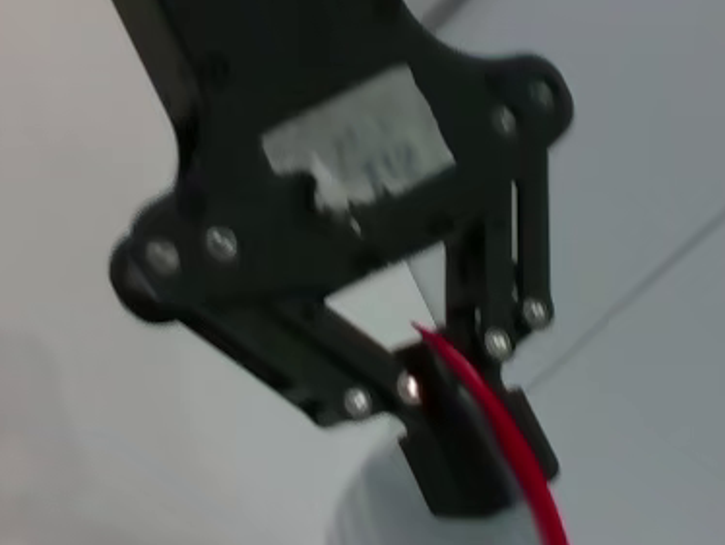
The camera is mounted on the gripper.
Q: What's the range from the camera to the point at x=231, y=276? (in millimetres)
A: 167
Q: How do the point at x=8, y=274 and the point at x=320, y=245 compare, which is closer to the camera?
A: point at x=320, y=245
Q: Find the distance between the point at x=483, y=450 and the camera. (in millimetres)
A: 177
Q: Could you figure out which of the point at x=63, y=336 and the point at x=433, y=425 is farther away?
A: point at x=63, y=336
